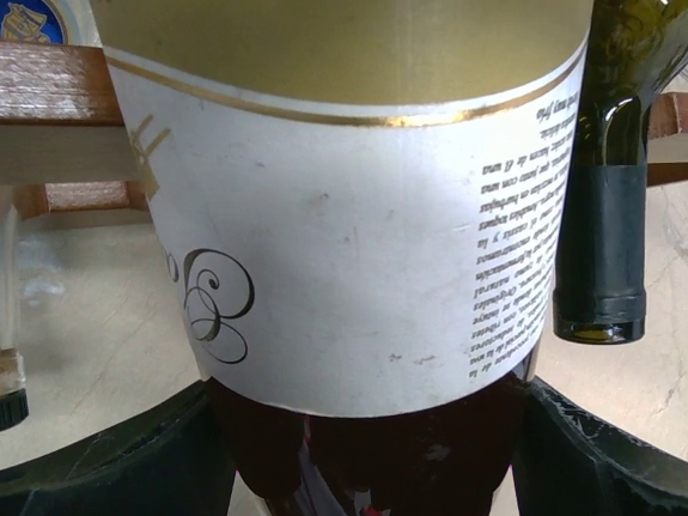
Input: need to line the fingers up with the wine bottle at (647,32), which way, left or right?
1) left
2) right
Output: 2
Input: Would a 0.034 meters advance of the TCP along its approach vector fall short of the wine bottle at (647,32)?
1) No
2) Yes
Output: 2
